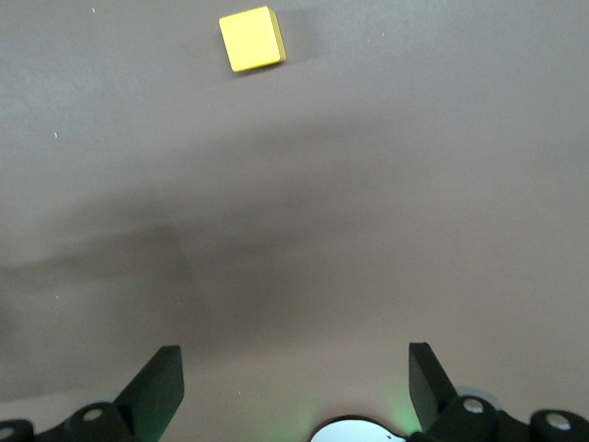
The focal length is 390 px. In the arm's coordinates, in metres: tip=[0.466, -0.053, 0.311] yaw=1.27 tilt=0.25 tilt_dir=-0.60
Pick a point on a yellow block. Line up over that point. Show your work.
Yellow block: pixel (251, 33)
Going straight down, the gripper lands at: (328, 167)
Gap right in the image ≈ -0.072 m
Gap up in the image ≈ 0.145 m
Image right, in the arm's axes = (cos(yaw), sin(yaw)) = (cos(1.27), sin(1.27)) = (0.296, 0.955)
Image up, in the arm's axes = (-sin(yaw), cos(yaw)) = (-0.955, 0.296)
Move = gap right × image right + gap up × image up = -0.072 × (0.296, 0.955) + 0.145 × (-0.955, 0.296) = (-0.160, -0.026) m
Target = tip + move = (0.466, -0.053) + (-0.160, -0.026) = (0.306, -0.079) m
Distance to move = √((-0.160)² + (-0.026)²) = 0.162 m
Lined up before moving (within 0.02 m)? 0.162 ≥ 0.02, so no
